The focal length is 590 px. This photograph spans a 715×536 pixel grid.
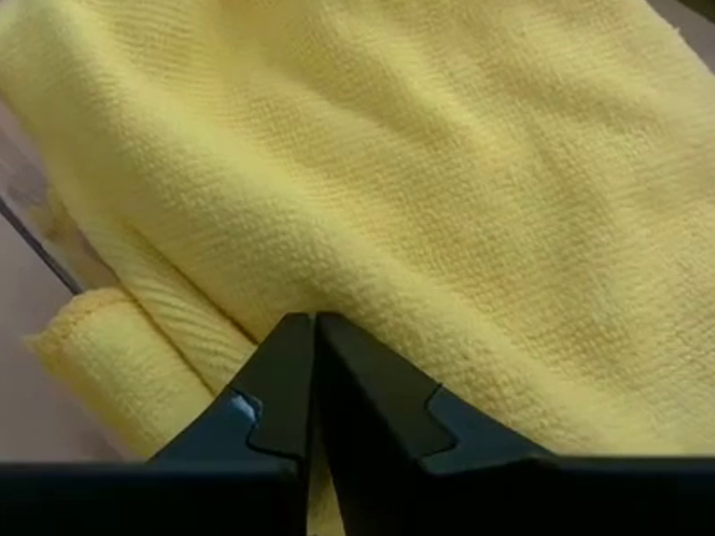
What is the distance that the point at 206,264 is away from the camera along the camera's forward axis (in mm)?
115

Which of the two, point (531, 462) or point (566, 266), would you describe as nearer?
point (531, 462)

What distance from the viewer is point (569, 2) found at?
14.2 cm

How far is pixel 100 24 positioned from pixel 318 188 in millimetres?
62

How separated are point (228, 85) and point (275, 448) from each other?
3.86 inches

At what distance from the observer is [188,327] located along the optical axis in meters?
0.116

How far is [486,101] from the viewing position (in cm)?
13.8

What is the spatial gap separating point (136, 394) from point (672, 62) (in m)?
0.140

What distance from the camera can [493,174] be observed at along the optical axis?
5.22 inches

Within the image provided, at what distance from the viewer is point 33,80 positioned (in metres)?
0.123

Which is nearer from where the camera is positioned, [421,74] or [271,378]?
[271,378]

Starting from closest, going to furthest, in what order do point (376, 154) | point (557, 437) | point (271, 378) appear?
point (271, 378), point (557, 437), point (376, 154)

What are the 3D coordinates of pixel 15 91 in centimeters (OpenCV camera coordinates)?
(-7.9, -4.1, 12.6)

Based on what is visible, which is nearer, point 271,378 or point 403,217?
point 271,378

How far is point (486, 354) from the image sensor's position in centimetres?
11.2

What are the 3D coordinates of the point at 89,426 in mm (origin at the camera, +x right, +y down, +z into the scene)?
(-89, 53, 188)

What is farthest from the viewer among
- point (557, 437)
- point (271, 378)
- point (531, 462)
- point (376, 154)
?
point (376, 154)

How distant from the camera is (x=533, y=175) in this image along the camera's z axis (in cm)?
13.4

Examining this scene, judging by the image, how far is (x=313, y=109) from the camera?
134mm

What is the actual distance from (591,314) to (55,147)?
122 mm

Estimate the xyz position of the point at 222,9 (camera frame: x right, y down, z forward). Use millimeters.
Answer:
(-33, -63, 138)

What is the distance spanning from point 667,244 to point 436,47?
0.066 m

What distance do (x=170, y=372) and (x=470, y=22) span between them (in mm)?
104
